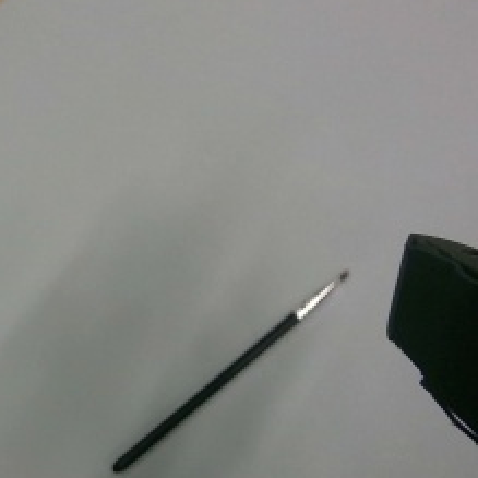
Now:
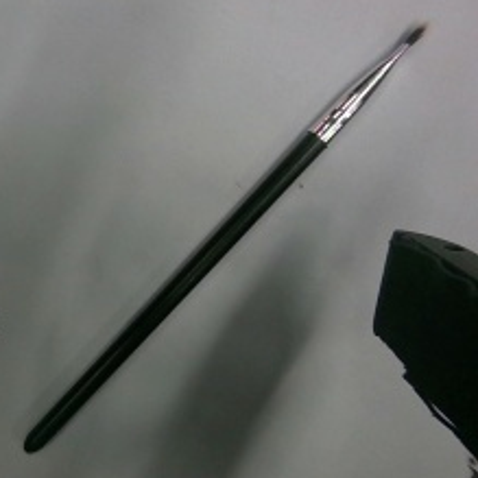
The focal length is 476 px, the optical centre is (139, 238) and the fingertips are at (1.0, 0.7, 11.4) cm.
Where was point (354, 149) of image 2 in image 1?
[315, 325]
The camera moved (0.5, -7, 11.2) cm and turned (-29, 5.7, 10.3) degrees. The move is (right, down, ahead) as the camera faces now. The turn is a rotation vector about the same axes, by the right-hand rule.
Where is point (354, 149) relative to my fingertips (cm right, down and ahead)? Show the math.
In image 1: (315, 325)
Lens distortion: small
Without the rotation = (315, 325) rotated by (29, -5.7, -10.3) degrees = (261, 49)
Parallax in y = 49 − 149 = -100 px
Pixels from centre = 49 − 238 = -189 px
Depth = (focal length × move down − pixels from centre × move ahead) ÷ parallax = (476 × (-7) − (-189) × 11.2) ÷ (-100) = (-3332 − (-2116.8)) ÷ (-100) = -1215.2 ÷ (-100) = 12.2 cm
Right of the camera = (x − centre x) × depth ÷ focal length = (354 − 139) × 12.2 ÷ 476 = 5.5 cm
Down from the camera = (y − centre y) × depth ÷ focal length = (149 − 238) × 12.2 ÷ 476 = -2.3 cm
Offset = (right, down, depth) − fingertips = (5.5, -2.3, 12.2) − (1.0, 0.7, 11.4) = (4.5, -3.0, 0.8) cm
Is that point where the fingertips would close? no
